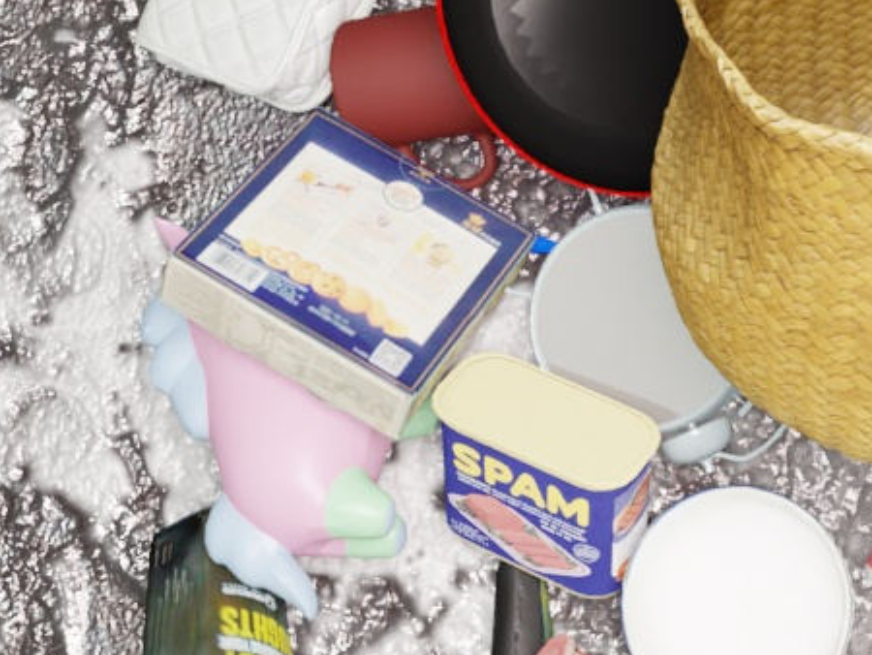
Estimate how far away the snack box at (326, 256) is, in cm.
93.5
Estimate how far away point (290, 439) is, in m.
0.91
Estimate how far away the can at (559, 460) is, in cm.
92.0
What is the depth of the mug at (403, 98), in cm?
99.8
